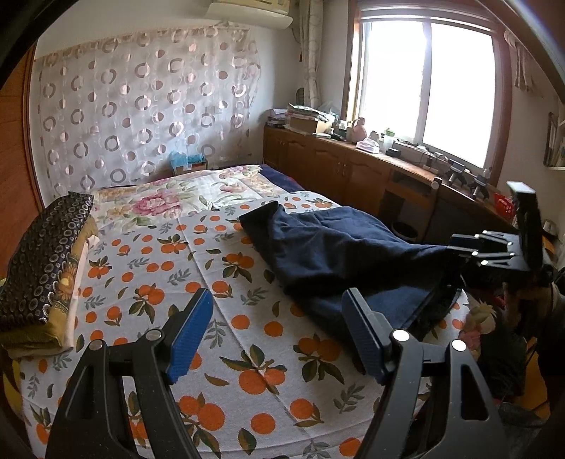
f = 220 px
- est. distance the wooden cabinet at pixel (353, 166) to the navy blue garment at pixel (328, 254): 53.9 inches
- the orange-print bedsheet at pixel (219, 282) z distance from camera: 10.7 inches
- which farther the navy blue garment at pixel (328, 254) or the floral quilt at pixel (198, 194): the floral quilt
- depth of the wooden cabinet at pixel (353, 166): 56.5 inches
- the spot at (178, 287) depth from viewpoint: 10.1 inches
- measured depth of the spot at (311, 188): 72.4 inches
